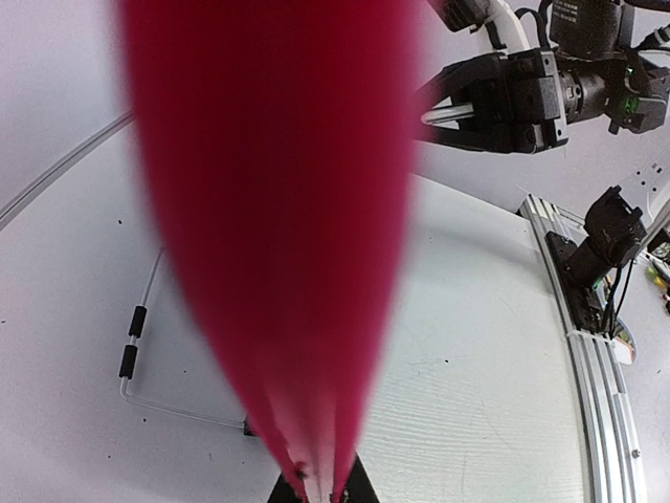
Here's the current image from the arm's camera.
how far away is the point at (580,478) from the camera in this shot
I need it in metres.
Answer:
0.245 m
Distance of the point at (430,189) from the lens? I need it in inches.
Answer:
19.3 in
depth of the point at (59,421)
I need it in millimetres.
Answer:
192 mm
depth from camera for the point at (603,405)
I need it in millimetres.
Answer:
298 mm
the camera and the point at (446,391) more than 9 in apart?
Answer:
yes
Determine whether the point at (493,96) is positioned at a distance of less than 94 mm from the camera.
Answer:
no
